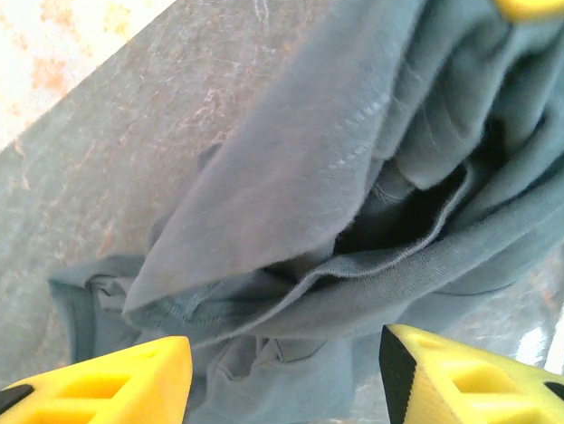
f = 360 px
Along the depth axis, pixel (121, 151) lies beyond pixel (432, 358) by 41.1 centimetres.
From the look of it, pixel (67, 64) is 53.9 centimetres from the camera.
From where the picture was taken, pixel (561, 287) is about 34.4 centimetres away.
